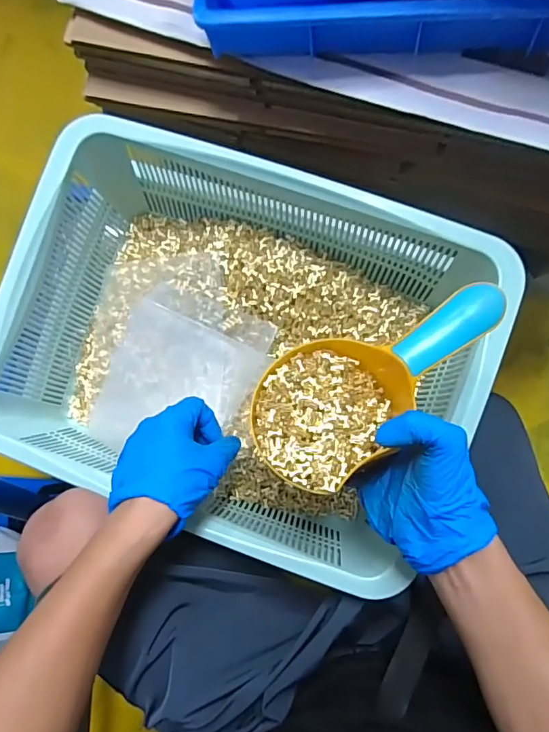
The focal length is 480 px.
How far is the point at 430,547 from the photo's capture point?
32.1cm

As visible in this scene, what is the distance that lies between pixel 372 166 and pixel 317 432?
0.293 metres

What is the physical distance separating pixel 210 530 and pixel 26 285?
0.925 feet

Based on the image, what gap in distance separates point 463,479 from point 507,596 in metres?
0.083

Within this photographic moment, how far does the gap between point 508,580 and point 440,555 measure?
0.046 m

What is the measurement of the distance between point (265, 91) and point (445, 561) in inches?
16.95

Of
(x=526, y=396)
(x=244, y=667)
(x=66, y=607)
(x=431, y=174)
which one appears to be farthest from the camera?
(x=526, y=396)

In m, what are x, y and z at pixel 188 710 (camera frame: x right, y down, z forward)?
(-0.071, 0.285, 0.352)

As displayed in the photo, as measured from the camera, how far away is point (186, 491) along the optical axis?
34.2 centimetres

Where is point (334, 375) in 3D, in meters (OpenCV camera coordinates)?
(0.043, 0.013, 0.365)

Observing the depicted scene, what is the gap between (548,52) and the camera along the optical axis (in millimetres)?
411

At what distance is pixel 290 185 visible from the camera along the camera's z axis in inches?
19.01

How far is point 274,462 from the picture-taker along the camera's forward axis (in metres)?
0.334

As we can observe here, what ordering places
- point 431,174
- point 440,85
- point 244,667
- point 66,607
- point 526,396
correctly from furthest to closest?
point 526,396
point 431,174
point 440,85
point 244,667
point 66,607

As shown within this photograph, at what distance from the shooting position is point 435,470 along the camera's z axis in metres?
0.315

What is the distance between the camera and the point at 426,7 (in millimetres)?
401

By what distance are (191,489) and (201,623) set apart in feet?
0.439

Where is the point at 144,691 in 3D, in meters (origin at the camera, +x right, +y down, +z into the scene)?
(-0.113, 0.282, 0.370)

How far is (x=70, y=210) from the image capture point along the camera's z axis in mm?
482

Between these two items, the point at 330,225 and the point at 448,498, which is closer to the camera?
the point at 448,498

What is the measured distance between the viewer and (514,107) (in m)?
0.417

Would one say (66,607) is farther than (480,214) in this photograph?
No
